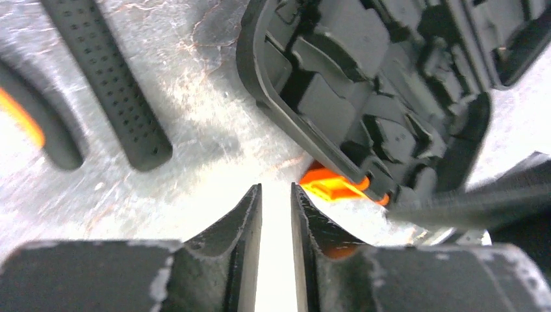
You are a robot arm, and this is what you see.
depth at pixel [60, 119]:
5 inches
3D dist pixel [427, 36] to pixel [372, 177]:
5 inches
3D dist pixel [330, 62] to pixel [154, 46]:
4 inches
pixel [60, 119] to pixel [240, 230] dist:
4 inches
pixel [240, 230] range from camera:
3 inches
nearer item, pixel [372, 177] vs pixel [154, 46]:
Pixel [154, 46]
